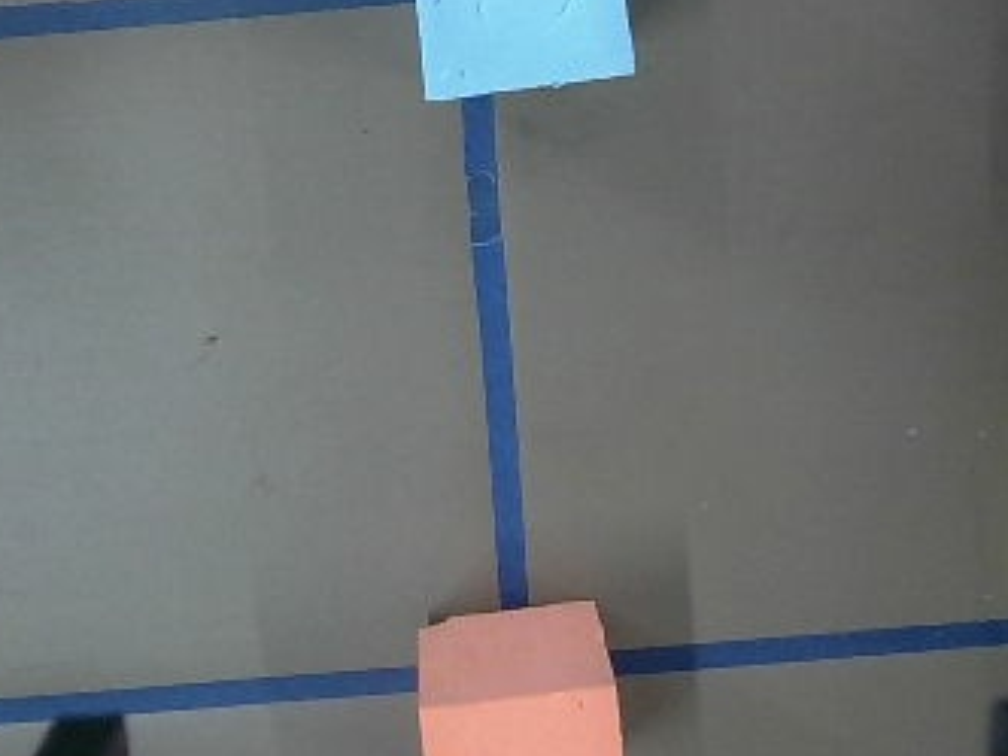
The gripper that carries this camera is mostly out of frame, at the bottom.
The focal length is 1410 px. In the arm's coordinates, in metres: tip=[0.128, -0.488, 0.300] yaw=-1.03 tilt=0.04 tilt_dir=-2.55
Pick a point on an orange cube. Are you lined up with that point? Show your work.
Orange cube: at (517, 684)
Going straight down, the gripper lands at: (483, 264)
Error right in the picture ~ 0.006 m
Error up in the picture ~ -0.125 m
Picture right, in the arm's axes = (cos(yaw), sin(yaw)) = (cos(-1.03), sin(-1.03)) = (0.515, -0.857)
Picture up, in the arm's axes = (-sin(yaw), cos(yaw)) = (0.857, 0.515)
Move = error right * picture right + error up * picture up = 0.006 * (0.515, -0.857) + (-0.125) * (0.857, 0.515) = (-0.104, -0.070) m
Goal = tip + move = (0.128, -0.488) + (-0.104, -0.070) = (0.024, -0.558) m
Length of the move = sqrt((-0.104)**2 + (-0.070)**2) = 0.125 m
Lined up (within 0.02 m)? 0.125 >= 0.02, so no
